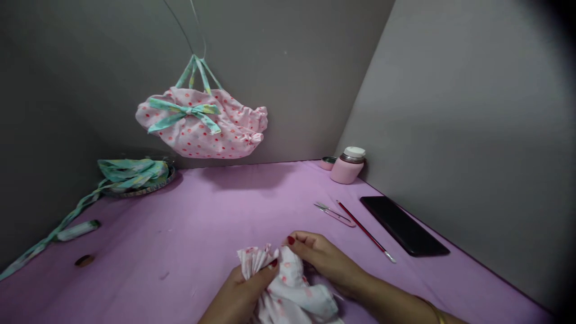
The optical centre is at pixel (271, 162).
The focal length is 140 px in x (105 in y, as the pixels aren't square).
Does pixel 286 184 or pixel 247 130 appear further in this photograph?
pixel 286 184

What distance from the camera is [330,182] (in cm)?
46.6

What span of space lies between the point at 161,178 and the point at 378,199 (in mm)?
642

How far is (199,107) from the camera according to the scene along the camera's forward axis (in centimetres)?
27.0

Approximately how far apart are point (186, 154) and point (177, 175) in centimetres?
21.4

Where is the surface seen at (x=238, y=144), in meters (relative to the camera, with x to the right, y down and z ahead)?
(-0.076, -0.055, 0.325)

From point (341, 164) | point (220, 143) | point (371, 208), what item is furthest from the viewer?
point (341, 164)

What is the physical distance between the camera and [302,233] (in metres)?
0.24

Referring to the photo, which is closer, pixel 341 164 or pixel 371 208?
pixel 371 208

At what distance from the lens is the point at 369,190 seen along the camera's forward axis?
43.2 cm

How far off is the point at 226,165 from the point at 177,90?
0.35 meters

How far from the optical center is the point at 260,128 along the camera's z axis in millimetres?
402

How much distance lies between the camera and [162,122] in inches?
11.31

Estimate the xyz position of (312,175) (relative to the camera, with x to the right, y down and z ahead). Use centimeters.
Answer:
(15.2, 6.2, 51.0)

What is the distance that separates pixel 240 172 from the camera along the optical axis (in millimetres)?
524

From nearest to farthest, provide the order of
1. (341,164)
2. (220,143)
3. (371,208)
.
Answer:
(220,143) → (371,208) → (341,164)

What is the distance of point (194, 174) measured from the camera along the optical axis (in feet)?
1.63

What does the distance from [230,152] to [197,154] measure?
0.08 meters

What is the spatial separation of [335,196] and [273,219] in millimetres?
203

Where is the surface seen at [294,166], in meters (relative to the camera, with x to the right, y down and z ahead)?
(0.095, 0.021, 0.573)

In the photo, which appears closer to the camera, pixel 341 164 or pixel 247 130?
pixel 247 130

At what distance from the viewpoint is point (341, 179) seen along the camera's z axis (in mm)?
455

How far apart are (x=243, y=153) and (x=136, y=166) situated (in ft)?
1.00
